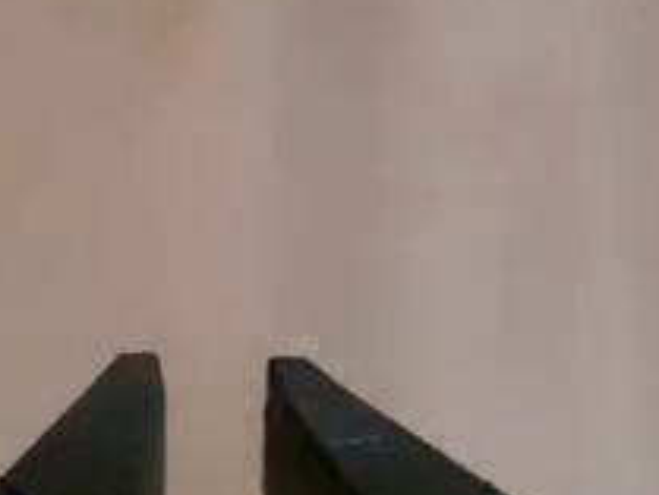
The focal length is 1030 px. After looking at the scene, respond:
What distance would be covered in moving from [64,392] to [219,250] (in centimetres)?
3.8

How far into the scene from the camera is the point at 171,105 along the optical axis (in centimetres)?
19.2

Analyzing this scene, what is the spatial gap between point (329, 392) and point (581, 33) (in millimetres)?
143

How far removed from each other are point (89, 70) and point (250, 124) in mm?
32

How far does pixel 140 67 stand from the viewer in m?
0.192

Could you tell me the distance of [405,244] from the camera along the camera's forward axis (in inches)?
7.81

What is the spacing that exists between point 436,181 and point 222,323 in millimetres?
51

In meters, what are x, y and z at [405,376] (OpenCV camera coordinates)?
(0.013, 0.023, 0.192)

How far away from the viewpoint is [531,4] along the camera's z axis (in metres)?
0.218

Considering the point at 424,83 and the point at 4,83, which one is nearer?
the point at 4,83

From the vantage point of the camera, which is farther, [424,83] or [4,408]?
[424,83]

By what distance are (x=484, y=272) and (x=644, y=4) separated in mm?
69

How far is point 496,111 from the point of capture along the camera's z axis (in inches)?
8.28

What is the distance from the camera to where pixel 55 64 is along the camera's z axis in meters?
0.188

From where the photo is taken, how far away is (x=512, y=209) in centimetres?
20.6

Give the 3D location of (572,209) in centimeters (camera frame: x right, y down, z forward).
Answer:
(4.5, -0.7, 21.0)

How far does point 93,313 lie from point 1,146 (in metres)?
0.035

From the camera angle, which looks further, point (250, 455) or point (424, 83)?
point (424, 83)

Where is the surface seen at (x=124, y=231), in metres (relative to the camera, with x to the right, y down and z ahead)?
(-0.038, -0.003, 0.184)

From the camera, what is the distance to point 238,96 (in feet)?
0.644

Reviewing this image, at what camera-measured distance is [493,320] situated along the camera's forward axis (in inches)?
7.87
